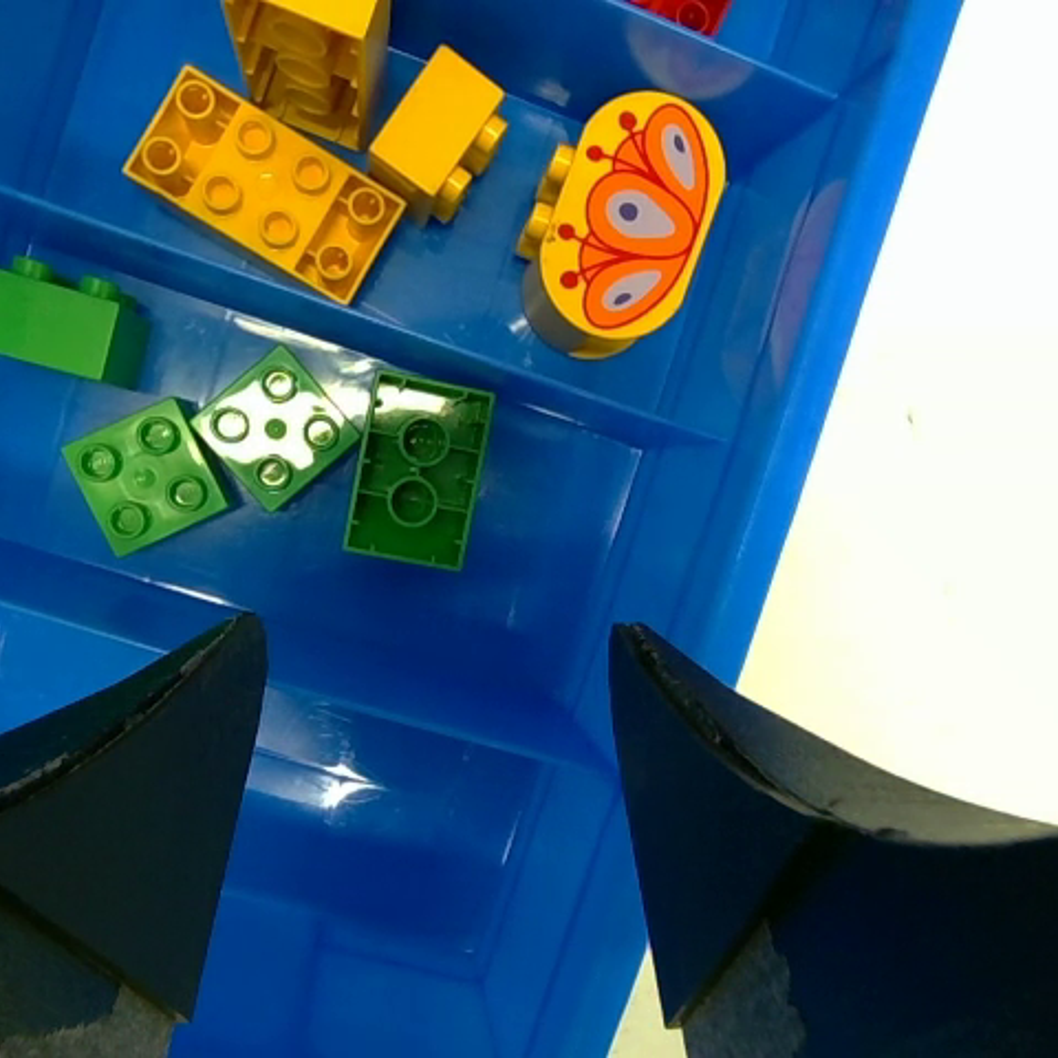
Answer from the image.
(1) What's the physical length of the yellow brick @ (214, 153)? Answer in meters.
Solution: 0.062 meters
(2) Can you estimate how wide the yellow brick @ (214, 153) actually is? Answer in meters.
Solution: 0.030 meters
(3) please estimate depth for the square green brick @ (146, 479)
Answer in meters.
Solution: 0.218 meters
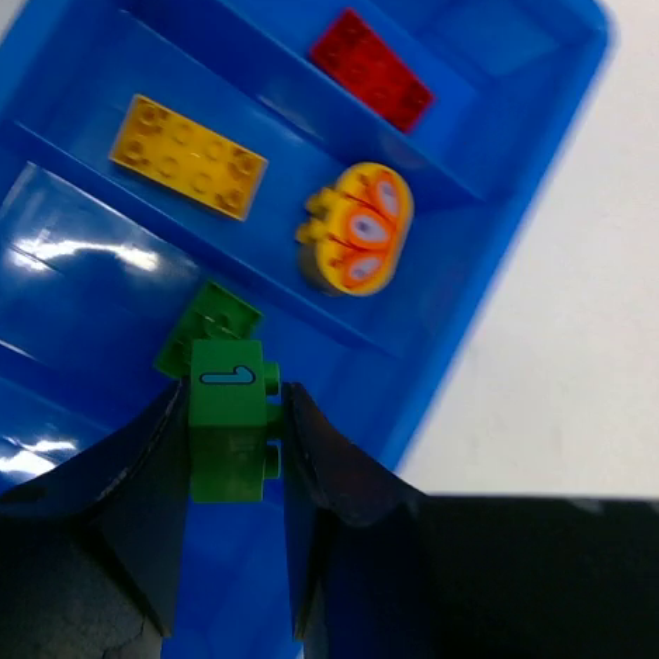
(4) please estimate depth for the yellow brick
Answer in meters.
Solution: 0.243 meters
